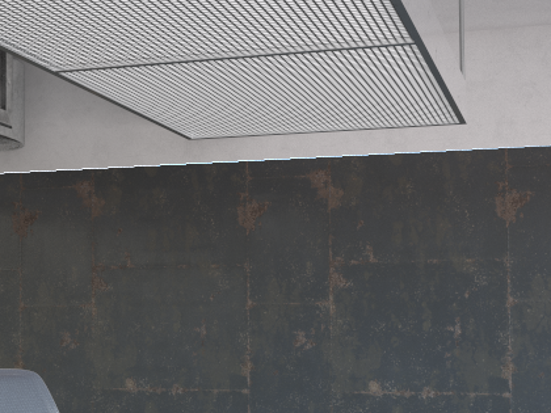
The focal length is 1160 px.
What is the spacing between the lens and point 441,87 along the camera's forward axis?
4.69m

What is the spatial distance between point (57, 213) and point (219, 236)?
130 centimetres

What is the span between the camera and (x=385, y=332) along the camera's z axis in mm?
8044

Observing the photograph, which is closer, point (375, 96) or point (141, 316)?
point (375, 96)

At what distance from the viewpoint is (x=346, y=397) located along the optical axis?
26.5 feet

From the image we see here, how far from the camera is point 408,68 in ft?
14.6

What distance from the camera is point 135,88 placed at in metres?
4.70

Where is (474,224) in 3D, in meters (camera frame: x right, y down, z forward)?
(1.33, 0.13, 7.97)

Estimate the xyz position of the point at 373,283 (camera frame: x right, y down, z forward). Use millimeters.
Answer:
(672, 537, 8095)

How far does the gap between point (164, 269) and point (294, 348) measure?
1.13 metres

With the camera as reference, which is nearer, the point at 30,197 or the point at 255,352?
the point at 255,352

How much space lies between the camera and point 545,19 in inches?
308

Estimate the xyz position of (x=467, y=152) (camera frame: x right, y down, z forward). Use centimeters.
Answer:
(129, -36, 803)

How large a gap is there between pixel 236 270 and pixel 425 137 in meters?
1.62

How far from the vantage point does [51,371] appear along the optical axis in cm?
862

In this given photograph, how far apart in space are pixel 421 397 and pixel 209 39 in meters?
4.58

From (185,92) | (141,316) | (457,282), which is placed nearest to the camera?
(185,92)

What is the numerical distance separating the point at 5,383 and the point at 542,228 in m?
4.13

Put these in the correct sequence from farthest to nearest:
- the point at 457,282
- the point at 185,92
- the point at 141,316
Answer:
the point at 141,316
the point at 457,282
the point at 185,92

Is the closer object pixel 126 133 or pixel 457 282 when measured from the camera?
pixel 457 282

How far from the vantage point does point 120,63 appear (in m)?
4.20

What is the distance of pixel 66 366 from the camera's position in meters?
8.59

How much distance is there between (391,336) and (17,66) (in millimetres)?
3262
